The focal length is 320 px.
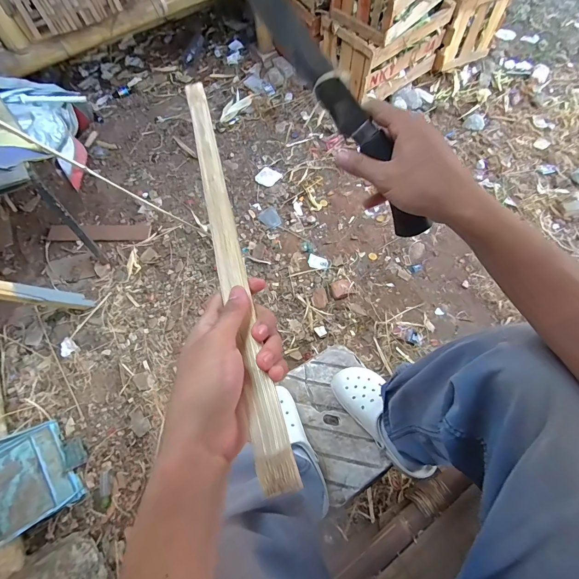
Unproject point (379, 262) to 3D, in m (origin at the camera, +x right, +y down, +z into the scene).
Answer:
(0.392, -0.119, 1.391)

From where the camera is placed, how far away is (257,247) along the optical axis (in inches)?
56.87

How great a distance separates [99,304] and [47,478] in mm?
629

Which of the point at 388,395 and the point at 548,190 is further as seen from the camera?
the point at 548,190

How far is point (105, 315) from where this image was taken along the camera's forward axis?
4.296 ft

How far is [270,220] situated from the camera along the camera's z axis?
1511mm

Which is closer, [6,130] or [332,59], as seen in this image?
[6,130]

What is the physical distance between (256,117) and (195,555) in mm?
1998

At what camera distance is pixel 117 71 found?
200.3cm

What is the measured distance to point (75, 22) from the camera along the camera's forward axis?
139.8cm

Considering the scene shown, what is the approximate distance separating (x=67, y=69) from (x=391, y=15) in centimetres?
196.4

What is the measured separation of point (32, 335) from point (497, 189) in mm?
2097

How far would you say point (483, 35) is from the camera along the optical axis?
68.77 inches

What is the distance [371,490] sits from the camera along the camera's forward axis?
39.08 inches

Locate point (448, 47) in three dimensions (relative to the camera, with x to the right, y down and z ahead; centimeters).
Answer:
(85.0, -130.0, 172.0)

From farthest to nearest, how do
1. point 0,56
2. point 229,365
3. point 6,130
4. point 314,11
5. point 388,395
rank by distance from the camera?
point 314,11, point 0,56, point 6,130, point 388,395, point 229,365

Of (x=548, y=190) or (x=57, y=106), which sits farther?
(x=548, y=190)

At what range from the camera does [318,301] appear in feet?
4.314

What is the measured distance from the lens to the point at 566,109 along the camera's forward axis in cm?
167.4

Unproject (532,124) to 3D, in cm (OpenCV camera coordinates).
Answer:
(125.0, -85.0, 164.8)

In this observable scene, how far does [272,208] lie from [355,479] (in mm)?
1201

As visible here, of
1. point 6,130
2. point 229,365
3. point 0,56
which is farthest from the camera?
point 0,56

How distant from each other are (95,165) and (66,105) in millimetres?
486
